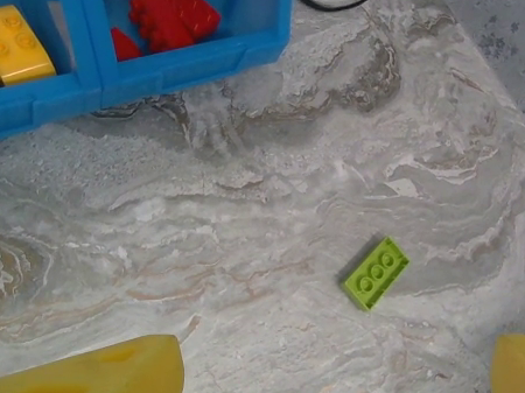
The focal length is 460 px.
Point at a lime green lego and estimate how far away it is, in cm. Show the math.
Location: (379, 269)
Edge pixels: (363, 262), (389, 286)
Apparent size = sqrt((389 - 363)^2 + (286 - 262)^2) = 35 px
Physical size: about 3.0 cm
Depth = focal length * physical size / apparent size = 460 * 3.0 / 35 = 39.4 cm
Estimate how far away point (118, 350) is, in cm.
8.2
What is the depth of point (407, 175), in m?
0.457
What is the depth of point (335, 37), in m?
0.479
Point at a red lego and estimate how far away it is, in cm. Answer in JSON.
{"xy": [126, 48], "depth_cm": 34.6}
